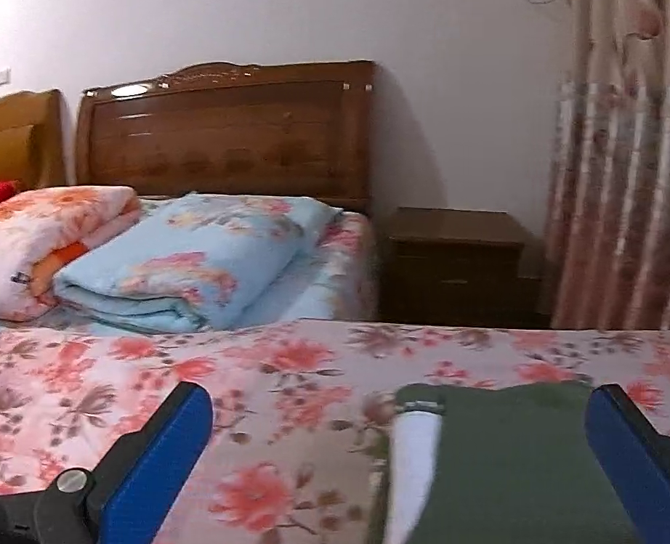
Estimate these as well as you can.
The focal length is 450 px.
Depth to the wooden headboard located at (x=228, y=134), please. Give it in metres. It's about 1.765 m away.
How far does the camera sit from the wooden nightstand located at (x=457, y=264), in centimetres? 152.5 cm, roughly.
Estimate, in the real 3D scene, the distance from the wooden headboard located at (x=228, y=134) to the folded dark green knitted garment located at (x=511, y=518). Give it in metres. Around 1.782 m.
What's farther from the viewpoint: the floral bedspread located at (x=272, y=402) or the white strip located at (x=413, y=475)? The floral bedspread, it's more distant.
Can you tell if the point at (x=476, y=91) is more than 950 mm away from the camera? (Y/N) Y
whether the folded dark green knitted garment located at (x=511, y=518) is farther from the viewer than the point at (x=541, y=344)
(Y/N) N
